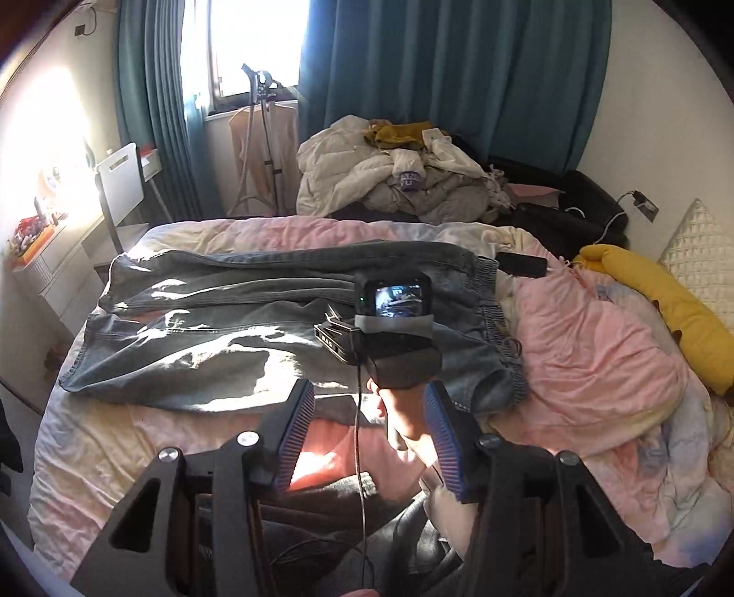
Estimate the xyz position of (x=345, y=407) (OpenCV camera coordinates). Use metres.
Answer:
(-0.031, 0.145, 0.416)

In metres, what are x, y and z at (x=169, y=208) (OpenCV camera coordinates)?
(-1.372, -0.725, 1.514)

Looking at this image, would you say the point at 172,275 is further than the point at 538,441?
Yes

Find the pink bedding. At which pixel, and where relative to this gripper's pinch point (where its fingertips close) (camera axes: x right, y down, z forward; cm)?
(592, 358), offset (49.2, 6.5, 32.9)

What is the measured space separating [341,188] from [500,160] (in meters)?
1.02

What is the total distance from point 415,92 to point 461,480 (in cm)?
162.8

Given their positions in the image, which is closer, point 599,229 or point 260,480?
point 260,480

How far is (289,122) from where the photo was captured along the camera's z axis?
1.25m

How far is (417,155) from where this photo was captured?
1011 millimetres

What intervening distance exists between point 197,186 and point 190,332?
1.50 metres

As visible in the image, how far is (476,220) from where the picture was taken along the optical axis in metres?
1.12

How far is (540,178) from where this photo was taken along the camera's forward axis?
1.34m

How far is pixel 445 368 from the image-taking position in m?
0.44

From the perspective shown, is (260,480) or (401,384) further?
(401,384)

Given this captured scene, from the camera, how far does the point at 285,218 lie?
0.72 meters

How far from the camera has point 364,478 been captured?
35.1cm

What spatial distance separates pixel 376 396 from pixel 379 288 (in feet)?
0.70

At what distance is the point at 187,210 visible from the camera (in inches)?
61.62
